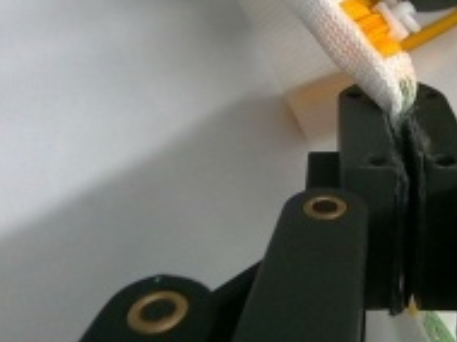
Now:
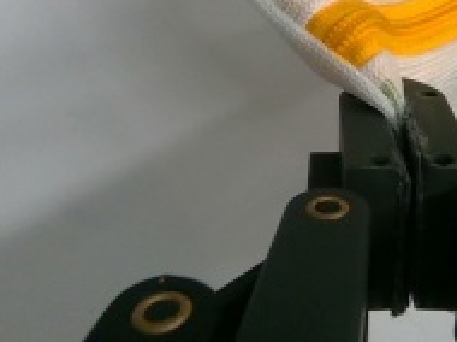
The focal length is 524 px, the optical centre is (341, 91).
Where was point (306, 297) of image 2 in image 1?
on the gripper
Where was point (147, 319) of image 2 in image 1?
on the gripper
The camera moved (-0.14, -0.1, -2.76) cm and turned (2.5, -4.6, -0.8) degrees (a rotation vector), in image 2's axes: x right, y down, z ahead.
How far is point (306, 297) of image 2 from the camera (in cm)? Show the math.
Same point in image 1: it moves with the camera, so can't triangulate
Estimated depth ≈ 5.5 cm
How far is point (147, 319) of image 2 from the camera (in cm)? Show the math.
Same point in image 1: it moves with the camera, so can't triangulate
Estimated depth ≈ 5.4 cm
